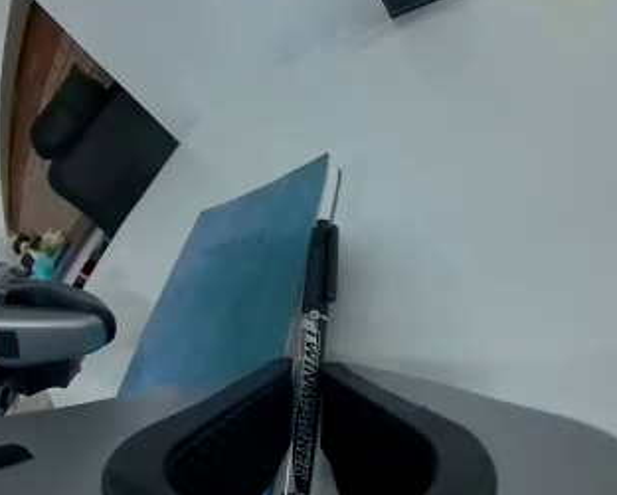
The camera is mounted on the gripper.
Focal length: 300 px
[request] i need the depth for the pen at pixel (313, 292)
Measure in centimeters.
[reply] 12.8 cm
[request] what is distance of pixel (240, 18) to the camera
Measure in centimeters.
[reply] 41.6 cm
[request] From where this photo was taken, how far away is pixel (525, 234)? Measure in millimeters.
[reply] 95 mm
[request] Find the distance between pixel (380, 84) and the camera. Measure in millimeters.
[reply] 219 mm
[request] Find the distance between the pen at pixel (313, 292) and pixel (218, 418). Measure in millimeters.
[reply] 66 mm
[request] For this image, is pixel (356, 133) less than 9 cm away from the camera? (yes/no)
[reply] No
